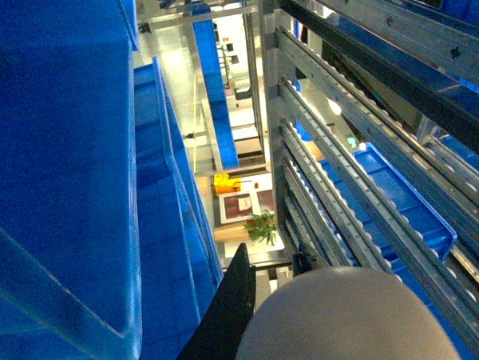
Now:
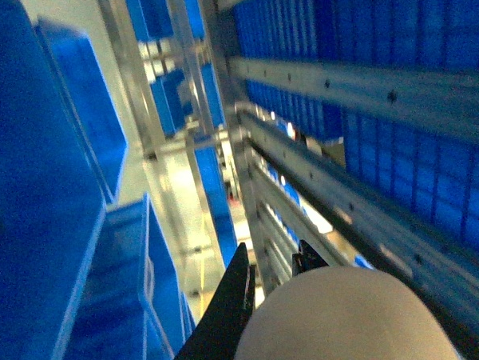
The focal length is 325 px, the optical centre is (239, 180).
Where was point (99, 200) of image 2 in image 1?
[125, 36]
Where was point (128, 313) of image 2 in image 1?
[154, 176]
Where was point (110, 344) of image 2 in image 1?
[141, 203]
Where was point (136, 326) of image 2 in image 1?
[167, 188]
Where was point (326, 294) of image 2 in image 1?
on the gripper
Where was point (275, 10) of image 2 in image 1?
out of view
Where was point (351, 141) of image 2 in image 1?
out of view
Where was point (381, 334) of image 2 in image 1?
on the gripper
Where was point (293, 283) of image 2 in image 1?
on the gripper
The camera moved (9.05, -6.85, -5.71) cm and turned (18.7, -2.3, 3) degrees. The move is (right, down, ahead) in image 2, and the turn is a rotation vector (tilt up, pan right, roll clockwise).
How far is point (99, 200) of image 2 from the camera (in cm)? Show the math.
Match in image 1: (125, 36)
Lens distortion: small
Corrected for the turn = (125, 36) rotated by (-18.7, 2.3, -3) degrees = (144, 157)
Parallax in x = 144 − 99 = 45 px
Pixels from centre = 144 − 239 = -95 px
Depth = (focal length × move right − pixels from centre × move ahead) / parallax = (325 × 9.05 − (-95) × (-5.71)) / 45 = (2941.25 − 542.45) / 45 = 2398.8 / 45 = 53.3 cm
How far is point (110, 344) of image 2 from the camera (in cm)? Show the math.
Match in image 1: (141, 203)
Lens distortion: small
Corrected for the turn = (141, 203) rotated by (-18.7, 2.3, -3) degrees = (152, 321)
Parallax in x = 152 − 110 = 42 px
Pixels from centre = 152 − 239 = -87 px
Depth = (focal length × move right − pixels from centre × move ahead) / parallax = (325 × 9.05 − (-87) × (-5.71)) / 42 = (2941.25 − 496.77) / 42 = 2444.48 / 42 = 58.2 cm
